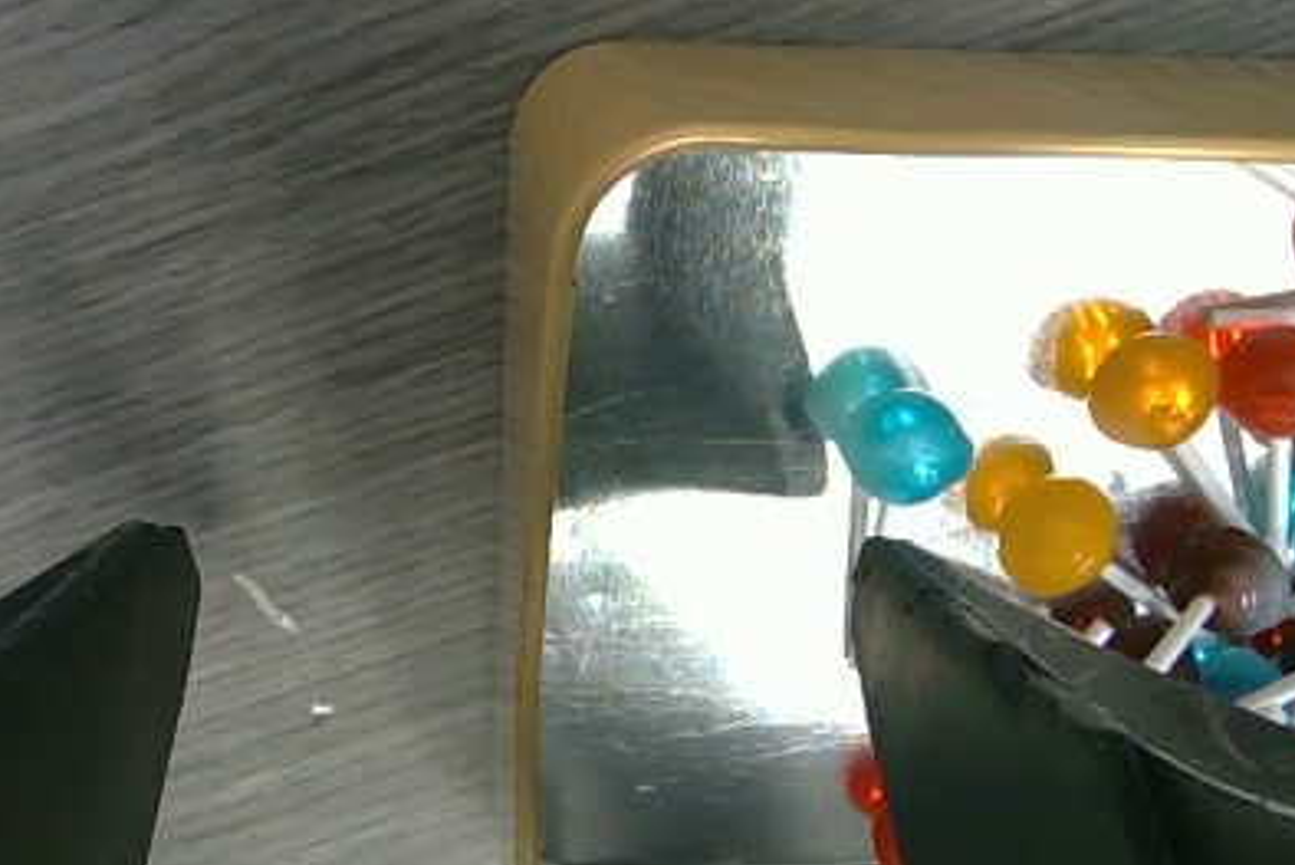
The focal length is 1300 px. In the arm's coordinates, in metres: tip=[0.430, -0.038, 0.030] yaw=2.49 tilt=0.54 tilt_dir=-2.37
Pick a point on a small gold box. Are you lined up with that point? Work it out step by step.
Small gold box: at (731, 212)
Spot straight below the gripper: (510, 504)
Error right in the picture ≈ 0.026 m
Error up in the picture ≈ 0.037 m
Picture right, in the arm's axes = (cos(yaw), sin(yaw)) = (cos(2.49), sin(2.49)) = (-0.795, 0.606)
Picture up, in the arm's axes = (-sin(yaw), cos(yaw)) = (-0.606, -0.795)
Move = error right · picture right + error up · picture up = 0.026 · (-0.795, 0.606) + 0.037 · (-0.606, -0.795) = (-0.043, -0.014) m
Goal = tip + move = (0.430, -0.038) + (-0.043, -0.014) = (0.387, -0.052) m
Length of the move = √((-0.043)² + (-0.014)²) = 0.045 m
Lined up (within 0.02 m)? 0.045 ≥ 0.02, so no
